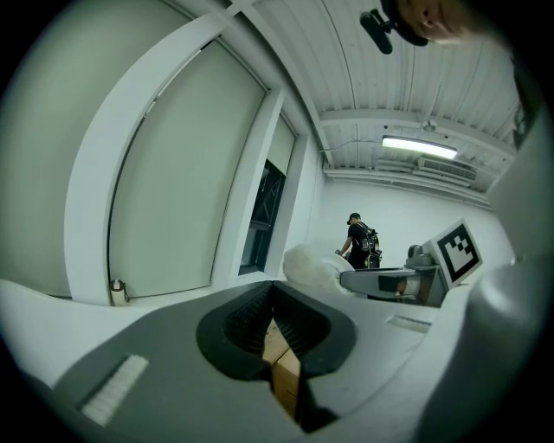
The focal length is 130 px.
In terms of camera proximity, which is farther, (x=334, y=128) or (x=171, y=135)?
(x=334, y=128)

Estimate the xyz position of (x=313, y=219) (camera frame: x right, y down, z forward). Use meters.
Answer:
(0.770, -0.014, 2.591)

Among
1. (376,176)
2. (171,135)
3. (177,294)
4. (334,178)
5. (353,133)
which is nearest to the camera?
(171,135)

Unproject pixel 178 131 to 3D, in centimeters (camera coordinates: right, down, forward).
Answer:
(-62.1, -57.0, 62.3)

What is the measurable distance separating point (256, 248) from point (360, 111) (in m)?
2.534

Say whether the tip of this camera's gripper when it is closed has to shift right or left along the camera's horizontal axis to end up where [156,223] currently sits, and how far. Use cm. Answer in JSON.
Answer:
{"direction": "left", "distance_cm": 74.1}

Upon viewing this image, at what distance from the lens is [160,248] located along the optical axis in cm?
67.2

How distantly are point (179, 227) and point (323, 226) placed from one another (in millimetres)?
2775

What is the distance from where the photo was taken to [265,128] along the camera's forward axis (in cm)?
104.2

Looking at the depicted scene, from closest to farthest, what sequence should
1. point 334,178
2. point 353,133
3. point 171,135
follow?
point 171,135 < point 353,133 < point 334,178

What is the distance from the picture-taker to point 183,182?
73.9 cm

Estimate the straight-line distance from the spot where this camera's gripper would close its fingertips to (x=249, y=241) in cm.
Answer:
181.5

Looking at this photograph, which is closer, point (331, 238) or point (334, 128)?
point (334, 128)

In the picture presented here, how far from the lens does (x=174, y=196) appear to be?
71.0cm

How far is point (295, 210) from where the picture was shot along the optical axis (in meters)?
1.797

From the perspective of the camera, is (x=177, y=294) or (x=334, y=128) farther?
(x=334, y=128)

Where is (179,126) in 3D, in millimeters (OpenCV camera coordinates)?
(-618, -601, 617)

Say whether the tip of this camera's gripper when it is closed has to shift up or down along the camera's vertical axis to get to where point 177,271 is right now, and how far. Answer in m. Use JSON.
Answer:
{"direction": "down", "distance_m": 0.319}

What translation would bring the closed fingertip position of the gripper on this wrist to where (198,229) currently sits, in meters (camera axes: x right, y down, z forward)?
(-0.587, 0.020, 0.786)

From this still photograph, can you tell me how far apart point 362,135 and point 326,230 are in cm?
206.5

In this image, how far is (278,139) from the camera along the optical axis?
1.530 meters

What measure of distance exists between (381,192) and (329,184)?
4.109 feet

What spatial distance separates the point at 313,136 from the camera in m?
1.993

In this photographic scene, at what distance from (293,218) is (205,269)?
1.250 metres

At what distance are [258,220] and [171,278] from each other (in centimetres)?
124.3

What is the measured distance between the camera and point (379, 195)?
8.250ft

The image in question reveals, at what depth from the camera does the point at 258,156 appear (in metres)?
1.022
